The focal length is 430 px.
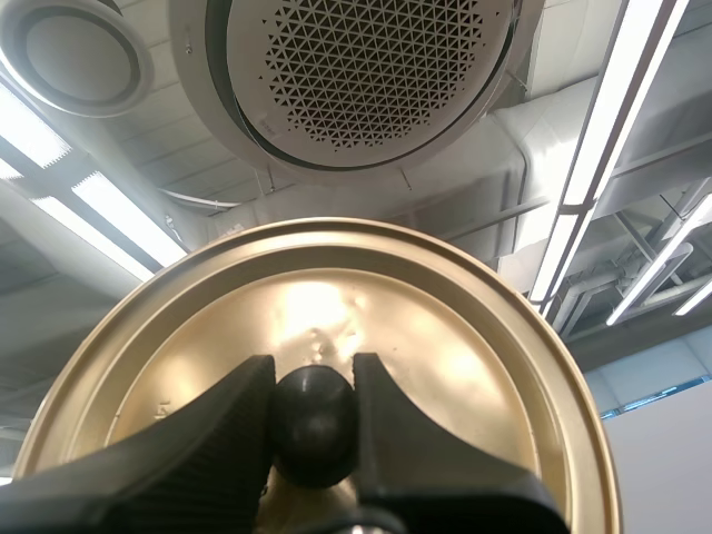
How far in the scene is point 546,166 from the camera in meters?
2.142

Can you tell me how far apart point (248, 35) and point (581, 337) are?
5.852 meters

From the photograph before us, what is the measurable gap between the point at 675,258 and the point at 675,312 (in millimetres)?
1744

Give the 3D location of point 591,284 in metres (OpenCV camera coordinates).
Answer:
(2.421, 0.197, 4.583)

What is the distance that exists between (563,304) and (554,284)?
6.194ft

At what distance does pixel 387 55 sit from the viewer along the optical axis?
46.72 inches

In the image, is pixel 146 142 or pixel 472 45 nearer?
pixel 472 45

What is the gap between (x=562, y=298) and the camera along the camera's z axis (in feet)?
15.298

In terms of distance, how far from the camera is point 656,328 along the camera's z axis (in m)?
5.630

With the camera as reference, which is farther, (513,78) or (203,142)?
(203,142)

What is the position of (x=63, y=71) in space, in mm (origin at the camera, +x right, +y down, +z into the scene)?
(-761, -493, 1085)

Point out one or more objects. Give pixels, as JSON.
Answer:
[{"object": "gold lid", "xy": [445, 367]}]

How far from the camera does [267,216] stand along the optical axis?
220.2 cm

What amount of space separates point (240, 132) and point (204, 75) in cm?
21.8

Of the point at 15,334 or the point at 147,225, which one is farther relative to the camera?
the point at 15,334

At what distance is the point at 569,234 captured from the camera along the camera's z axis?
2.452 metres

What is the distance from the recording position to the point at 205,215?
231.0cm

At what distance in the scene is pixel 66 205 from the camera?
4.344 feet
